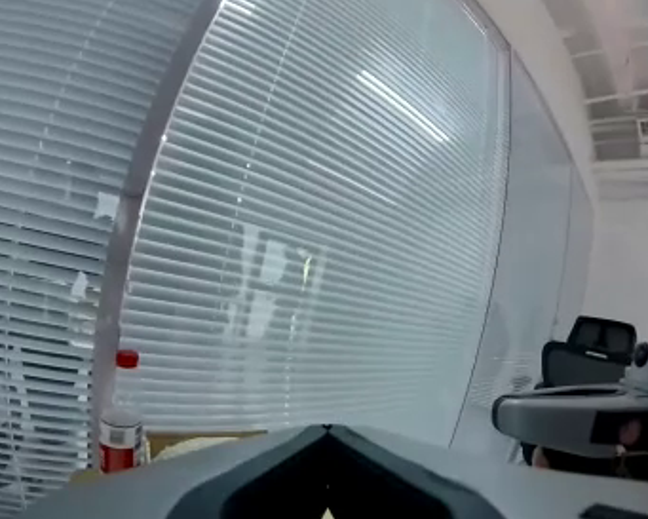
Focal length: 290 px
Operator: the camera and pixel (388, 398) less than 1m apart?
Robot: Yes.
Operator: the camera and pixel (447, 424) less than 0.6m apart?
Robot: No.
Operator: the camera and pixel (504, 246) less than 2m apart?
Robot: Yes.
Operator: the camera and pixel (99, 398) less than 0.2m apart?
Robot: No.
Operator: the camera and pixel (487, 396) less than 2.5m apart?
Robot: Yes.
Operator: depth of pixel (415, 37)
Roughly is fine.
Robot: 0.73m.
